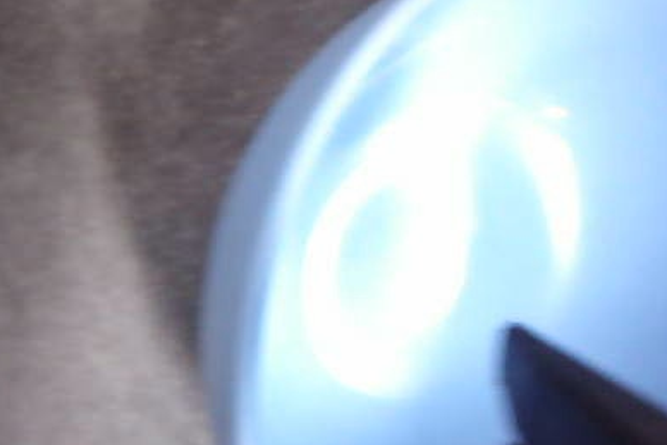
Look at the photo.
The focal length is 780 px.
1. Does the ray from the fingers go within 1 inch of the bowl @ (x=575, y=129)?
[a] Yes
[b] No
[b] No
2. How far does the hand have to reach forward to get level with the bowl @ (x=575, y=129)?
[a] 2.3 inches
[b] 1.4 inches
[a] 2.3 inches
